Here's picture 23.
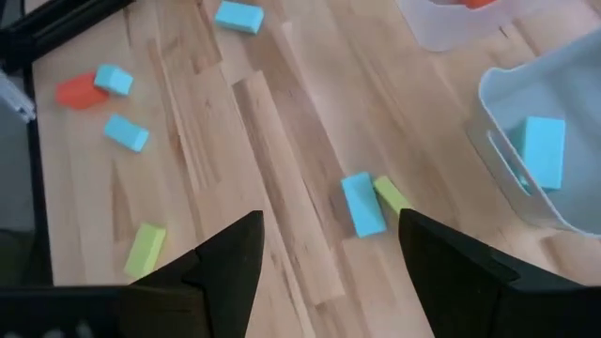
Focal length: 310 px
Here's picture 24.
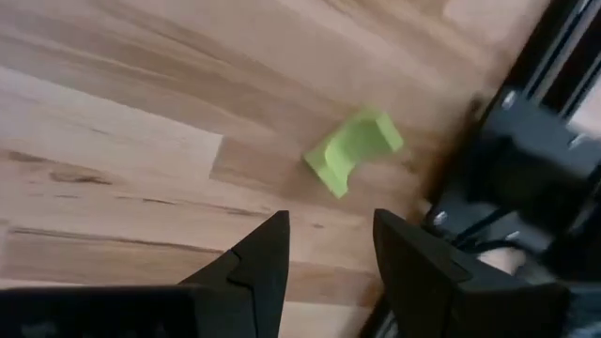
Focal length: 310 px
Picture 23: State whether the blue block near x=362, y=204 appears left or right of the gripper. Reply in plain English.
Relative to the gripper, the blue block near x=362, y=204 is on the right.
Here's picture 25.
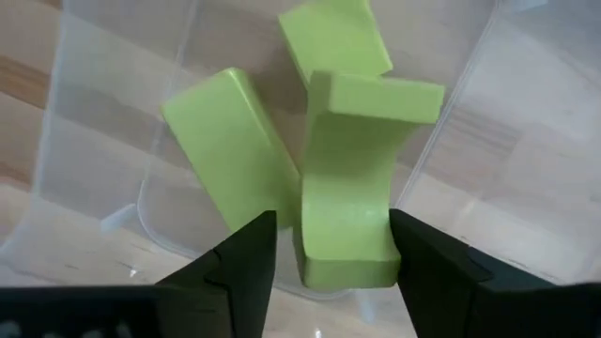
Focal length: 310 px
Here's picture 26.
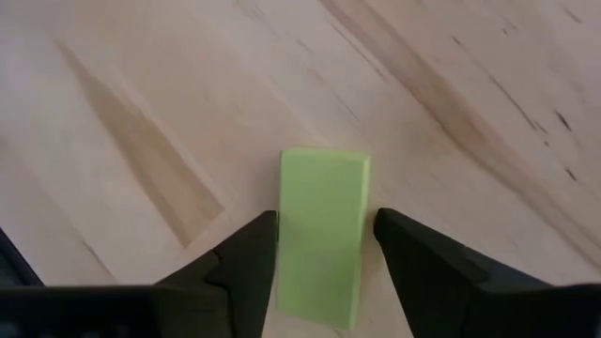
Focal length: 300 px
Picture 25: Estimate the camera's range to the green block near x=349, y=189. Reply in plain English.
The range from the camera to the green block near x=349, y=189 is 0.096 m.
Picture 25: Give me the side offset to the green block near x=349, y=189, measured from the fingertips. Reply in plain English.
The lateral move that lines the hand up with the green block near x=349, y=189 is 0.003 m to the right.
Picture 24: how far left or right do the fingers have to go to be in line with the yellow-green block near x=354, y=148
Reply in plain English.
For the fingers to line up with the yellow-green block near x=354, y=148, the hand should shift 0.024 m to the right.
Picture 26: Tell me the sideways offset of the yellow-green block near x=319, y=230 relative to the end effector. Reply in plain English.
The left/right gap between the gripper fingers and the yellow-green block near x=319, y=230 measures 0.006 m to the left.
